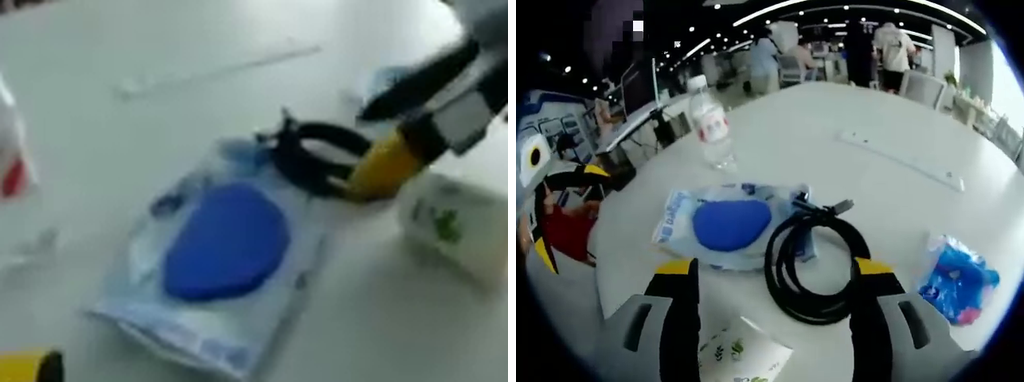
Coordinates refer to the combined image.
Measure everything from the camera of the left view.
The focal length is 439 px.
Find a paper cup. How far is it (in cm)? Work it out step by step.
Location: (467, 223)
Edges: (451, 263), (471, 182)
Span in the image = √((471 - 451)² + (263 - 182)²) = 83 px
Real span ≈ 5.5 cm
Distance = focal length × real span / span in the image = 439 × 5.5 / 83 = 29.1 cm
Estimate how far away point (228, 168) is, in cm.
35.3
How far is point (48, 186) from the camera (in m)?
0.334
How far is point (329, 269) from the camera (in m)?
0.292
